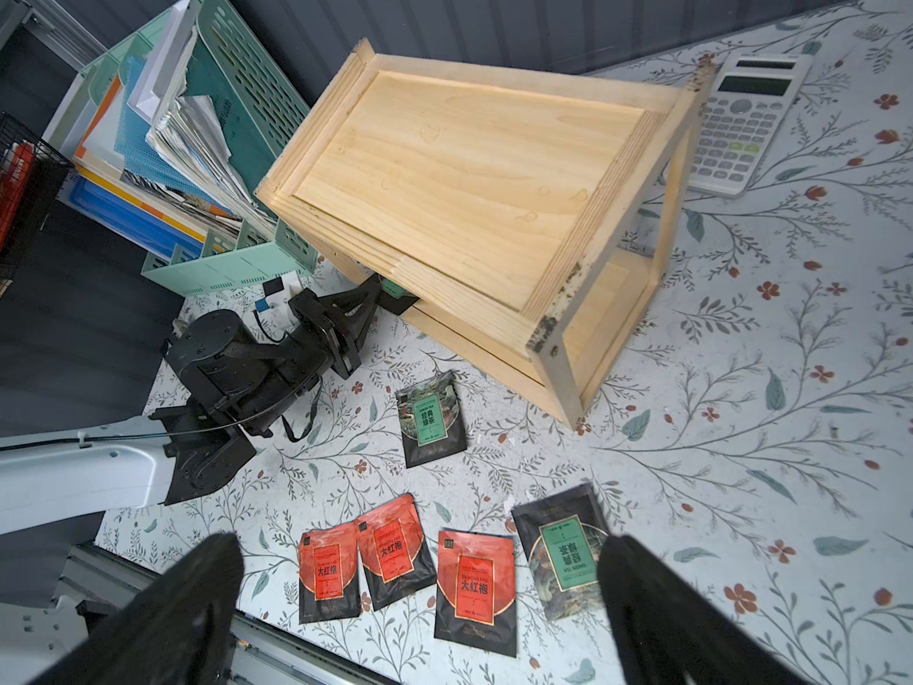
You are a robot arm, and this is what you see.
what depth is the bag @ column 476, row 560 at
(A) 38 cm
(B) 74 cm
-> (A)
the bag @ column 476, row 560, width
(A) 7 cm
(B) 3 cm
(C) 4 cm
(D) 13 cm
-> (A)
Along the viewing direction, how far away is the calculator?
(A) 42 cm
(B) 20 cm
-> (A)
